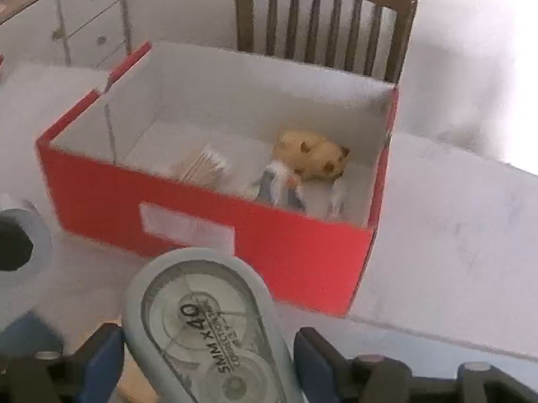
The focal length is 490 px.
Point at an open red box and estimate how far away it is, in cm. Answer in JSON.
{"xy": [209, 227], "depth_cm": 36.8}
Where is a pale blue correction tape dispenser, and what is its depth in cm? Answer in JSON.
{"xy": [216, 358], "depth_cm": 13.6}
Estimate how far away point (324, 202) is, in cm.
47.9
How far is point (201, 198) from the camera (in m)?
0.346
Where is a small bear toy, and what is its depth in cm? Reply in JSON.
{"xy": [308, 161], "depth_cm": 47.6}
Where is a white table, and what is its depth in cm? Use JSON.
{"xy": [485, 233], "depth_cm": 44.8}
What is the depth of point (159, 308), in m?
0.144
